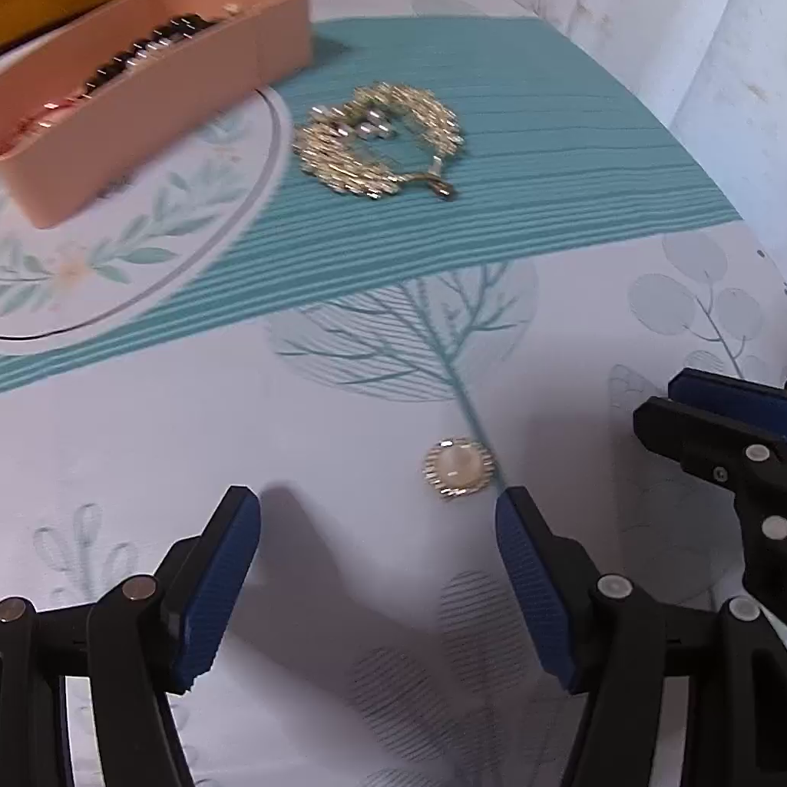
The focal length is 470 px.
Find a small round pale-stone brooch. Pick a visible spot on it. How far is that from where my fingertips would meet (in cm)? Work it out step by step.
Where the fingertips would meet: at (378, 487), depth ≈ 13.1 cm
Small round pale-stone brooch: at (457, 466), depth ≈ 13.6 cm
Ahead = object depth - fingertip depth = 13.6 - 13.1 = 0.5 cm
Right of the fingertips ≈ 2.3 cm
Down from the fingertips ≈ -0.5 cm
Total distance = √(ahead² + right² + down²) = √(0.5² + 2.3² + (-0.5)²) = 2.4 cm
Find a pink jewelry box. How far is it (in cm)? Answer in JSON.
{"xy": [61, 168], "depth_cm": 15.4}
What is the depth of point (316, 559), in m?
0.12
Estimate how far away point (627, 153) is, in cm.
21.4
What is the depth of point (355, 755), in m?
0.10
